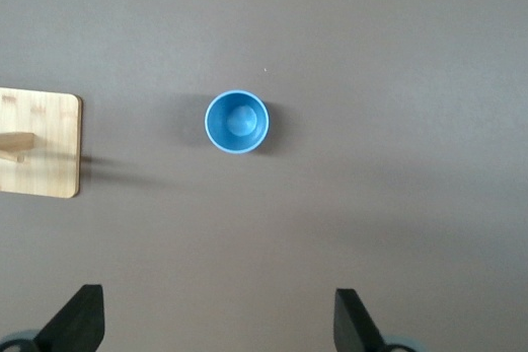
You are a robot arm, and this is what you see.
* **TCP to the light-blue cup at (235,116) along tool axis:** 43.0 centimetres
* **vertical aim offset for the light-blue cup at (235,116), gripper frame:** up by 9.2 centimetres
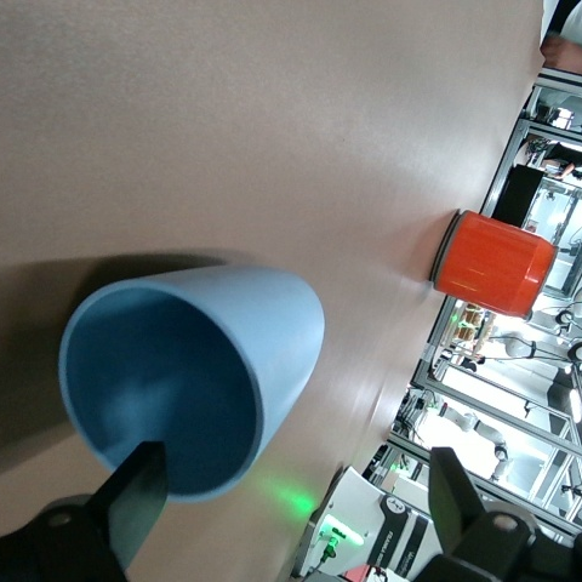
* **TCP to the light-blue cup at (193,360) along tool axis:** 5.1 centimetres
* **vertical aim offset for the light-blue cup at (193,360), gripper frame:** up by 2.9 centimetres
